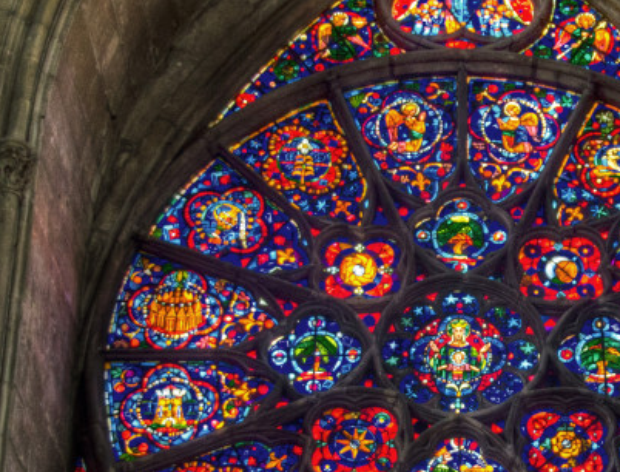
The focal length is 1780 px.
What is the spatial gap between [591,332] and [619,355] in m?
0.25

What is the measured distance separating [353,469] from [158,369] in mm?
1489

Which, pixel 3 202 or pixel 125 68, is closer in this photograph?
pixel 3 202

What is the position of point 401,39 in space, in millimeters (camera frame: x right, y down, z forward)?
(672, -1435, 13056)

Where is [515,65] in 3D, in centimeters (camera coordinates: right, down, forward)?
(149, -124, 1288)

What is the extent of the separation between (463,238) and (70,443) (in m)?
3.02

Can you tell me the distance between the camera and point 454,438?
11.4 meters

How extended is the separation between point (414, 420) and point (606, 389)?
1289mm

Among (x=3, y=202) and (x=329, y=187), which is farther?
(x=329, y=187)

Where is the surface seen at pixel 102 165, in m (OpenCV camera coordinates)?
(-1.40, -0.47, 12.19)

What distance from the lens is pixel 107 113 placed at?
12120 millimetres

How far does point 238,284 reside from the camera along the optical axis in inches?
476

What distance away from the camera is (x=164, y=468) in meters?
11.4

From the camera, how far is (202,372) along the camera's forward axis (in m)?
11.8

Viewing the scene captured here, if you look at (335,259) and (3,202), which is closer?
(3,202)

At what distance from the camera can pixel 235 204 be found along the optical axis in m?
12.5

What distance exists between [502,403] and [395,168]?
2028mm

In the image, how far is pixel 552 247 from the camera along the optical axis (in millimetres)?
12186

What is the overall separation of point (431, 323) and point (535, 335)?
71 centimetres

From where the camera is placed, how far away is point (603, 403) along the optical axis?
11.4 metres

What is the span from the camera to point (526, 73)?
1289 cm
